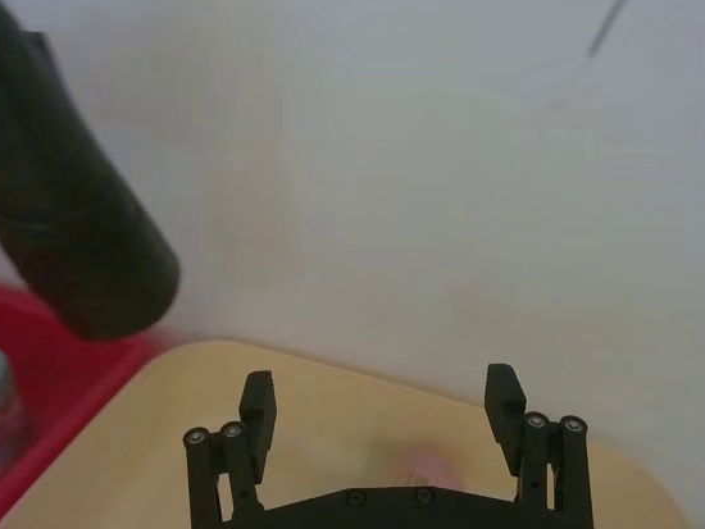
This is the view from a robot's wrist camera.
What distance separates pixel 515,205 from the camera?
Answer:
approx. 255 mm
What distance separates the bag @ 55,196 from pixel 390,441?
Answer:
approx. 250 mm
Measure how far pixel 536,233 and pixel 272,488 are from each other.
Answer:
approx. 239 mm
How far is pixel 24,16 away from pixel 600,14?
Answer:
approx. 302 mm
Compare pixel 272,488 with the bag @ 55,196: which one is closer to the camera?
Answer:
the bag @ 55,196
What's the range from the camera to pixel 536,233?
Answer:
approx. 259 mm
